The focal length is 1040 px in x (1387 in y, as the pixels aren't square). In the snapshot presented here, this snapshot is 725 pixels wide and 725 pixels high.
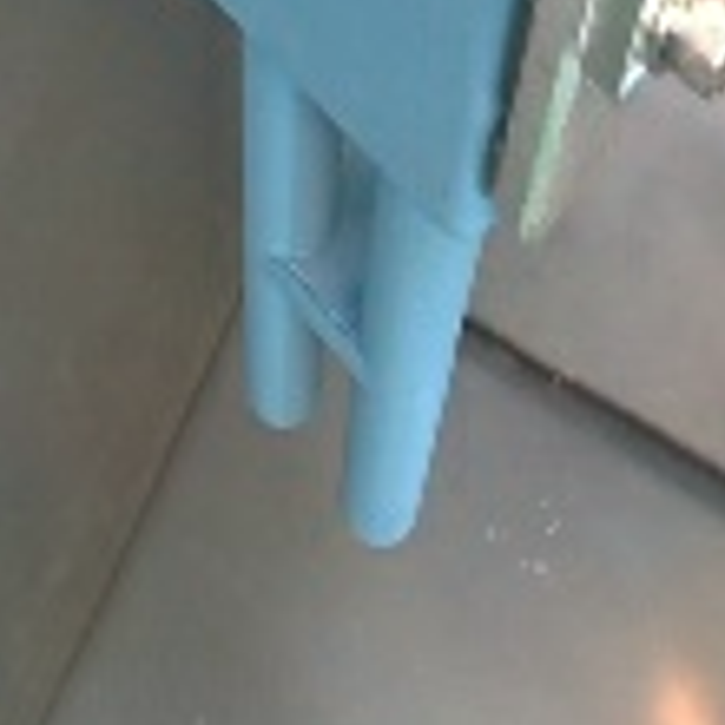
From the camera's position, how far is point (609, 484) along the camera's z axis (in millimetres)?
397

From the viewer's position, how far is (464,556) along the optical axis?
0.376m

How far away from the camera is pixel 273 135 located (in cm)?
19.5

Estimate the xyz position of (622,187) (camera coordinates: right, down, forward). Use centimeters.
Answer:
(9.6, -4.9, 38.5)

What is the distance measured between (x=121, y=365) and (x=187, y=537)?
0.168ft

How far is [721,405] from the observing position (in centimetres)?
39.2

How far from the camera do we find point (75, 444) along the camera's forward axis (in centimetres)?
32.7

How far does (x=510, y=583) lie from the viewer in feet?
1.234

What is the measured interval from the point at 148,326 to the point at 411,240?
194 millimetres

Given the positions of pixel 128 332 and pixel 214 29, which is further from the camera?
pixel 214 29

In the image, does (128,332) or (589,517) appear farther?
(589,517)

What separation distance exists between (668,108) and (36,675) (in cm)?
26.0

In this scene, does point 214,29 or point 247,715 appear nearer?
point 247,715

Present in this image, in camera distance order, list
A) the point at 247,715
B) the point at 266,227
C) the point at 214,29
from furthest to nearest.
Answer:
1. the point at 214,29
2. the point at 247,715
3. the point at 266,227

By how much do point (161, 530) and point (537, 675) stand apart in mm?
133

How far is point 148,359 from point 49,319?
0.042m

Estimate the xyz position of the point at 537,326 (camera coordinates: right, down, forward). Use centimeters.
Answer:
(6.5, -1.1, 39.7)

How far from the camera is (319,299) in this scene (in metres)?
0.214

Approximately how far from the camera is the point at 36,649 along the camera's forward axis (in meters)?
0.318

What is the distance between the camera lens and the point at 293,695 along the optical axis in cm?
34.8

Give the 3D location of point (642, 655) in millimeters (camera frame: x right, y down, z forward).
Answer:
(96, 75, 376)

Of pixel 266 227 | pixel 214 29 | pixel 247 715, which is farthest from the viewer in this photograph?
pixel 214 29

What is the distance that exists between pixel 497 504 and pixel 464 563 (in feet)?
0.072
